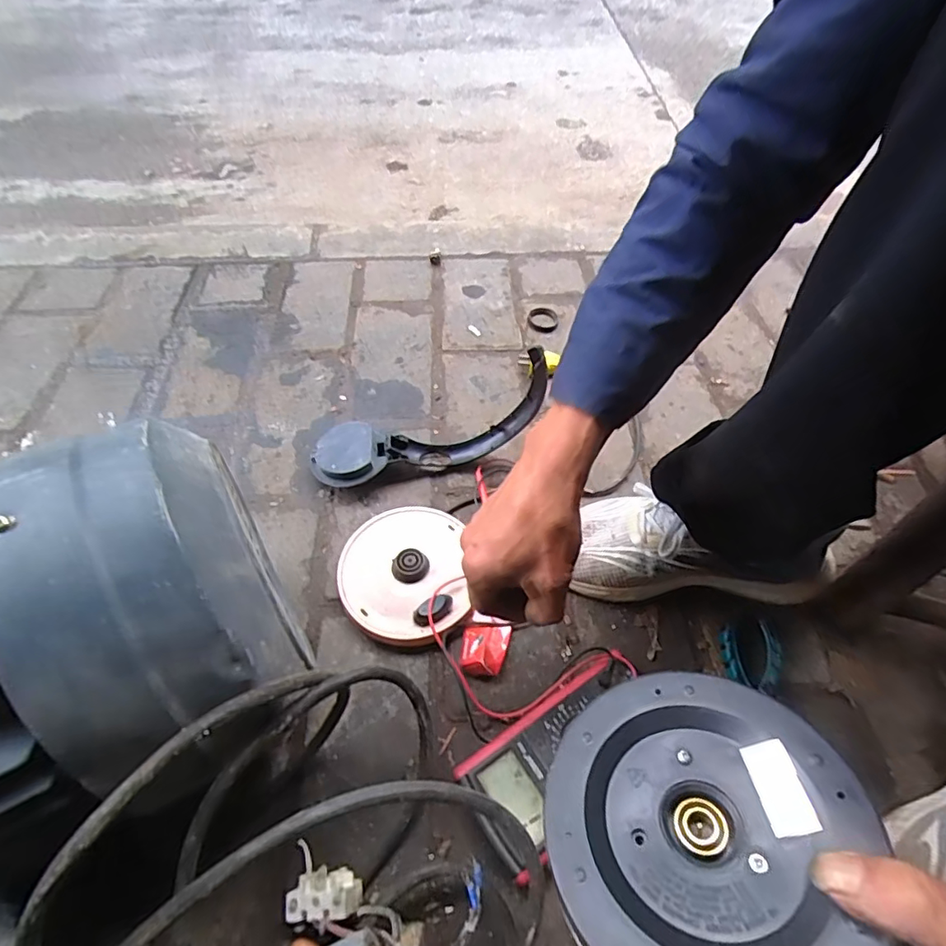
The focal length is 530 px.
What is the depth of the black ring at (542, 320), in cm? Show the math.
Edge pixels: (526, 320), (559, 320)
Physical span ≈ 4.9 cm
Apparent span = 559 - 526 = 33 px
Distance = focal length × physical span / apparent span = 530 × 4.9 / 33 = 78.7 cm
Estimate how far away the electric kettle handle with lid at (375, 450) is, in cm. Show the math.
Edge pixels: (312, 472), (551, 375)
Physical span ≈ 28.6 cm
Apparent span = √((551 - 312)² + (472 - 375)²) = 258 px
Distance = focal length × physical span / apparent span = 530 × 28.6 / 258 = 58.8 cm
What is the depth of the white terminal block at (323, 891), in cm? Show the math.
Edge pixels: (285, 895), (363, 895)
Physical span ≈ 5.3 cm
Apparent span = 363 - 285 = 78 px
Distance = focal length × physical span / apparent span = 530 × 5.3 / 78 = 36.0 cm
